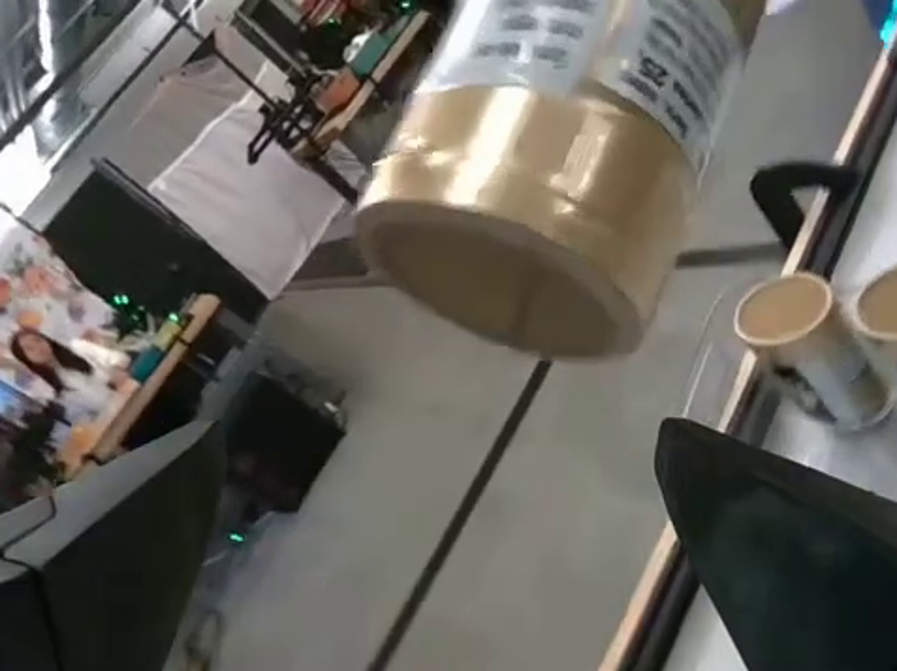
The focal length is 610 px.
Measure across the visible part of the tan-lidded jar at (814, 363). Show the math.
Real size ≈ 12.1 cm
Edges: (766, 282), (854, 429)
Size in pixels = sqrt((854 - 766)^2 + (429 - 282)^2) = 171 px
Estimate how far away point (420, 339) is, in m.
3.088
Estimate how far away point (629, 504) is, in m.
1.594
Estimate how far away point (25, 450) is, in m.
3.916
